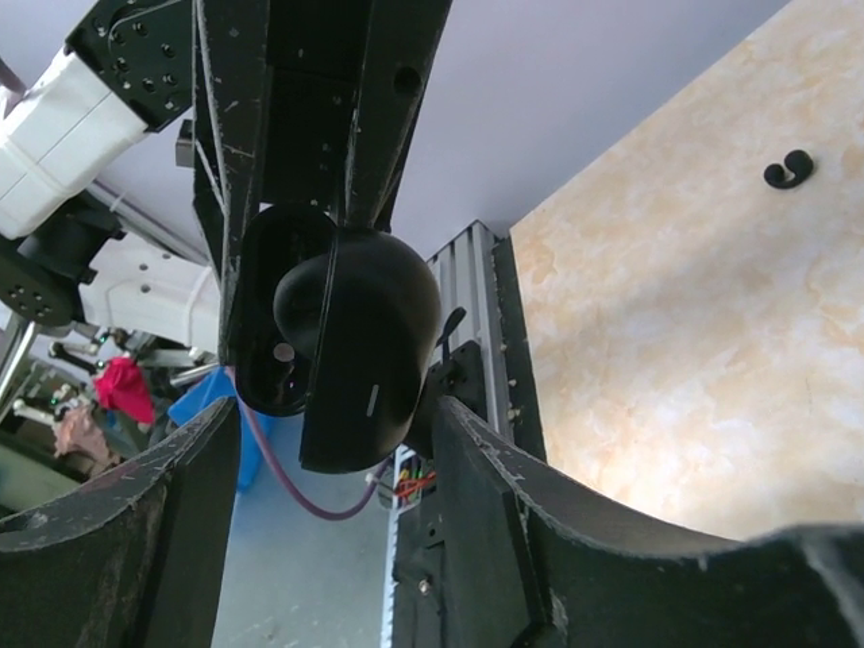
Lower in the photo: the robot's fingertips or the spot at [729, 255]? In the photo, the robot's fingertips appear lower than the spot at [729, 255].
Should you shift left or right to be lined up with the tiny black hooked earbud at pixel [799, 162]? For the tiny black hooked earbud at pixel [799, 162], it's right.
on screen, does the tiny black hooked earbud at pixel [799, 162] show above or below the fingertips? The tiny black hooked earbud at pixel [799, 162] appears above the fingertips in the photo.
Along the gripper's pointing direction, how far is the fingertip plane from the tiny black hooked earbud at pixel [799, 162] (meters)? The tiny black hooked earbud at pixel [799, 162]: 0.24 meters.
